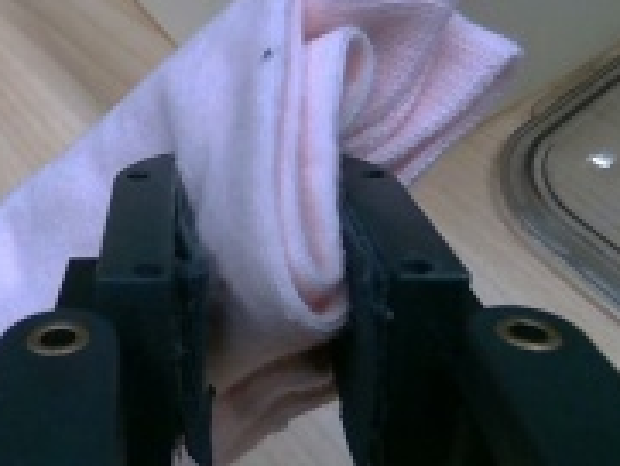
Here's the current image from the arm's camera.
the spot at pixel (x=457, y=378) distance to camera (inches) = 3.0
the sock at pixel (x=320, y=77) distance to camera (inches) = 3.5
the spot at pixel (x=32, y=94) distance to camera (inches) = 9.3
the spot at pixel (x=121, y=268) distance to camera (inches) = 2.8
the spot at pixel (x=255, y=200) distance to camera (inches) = 3.2
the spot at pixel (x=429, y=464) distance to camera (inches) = 3.2
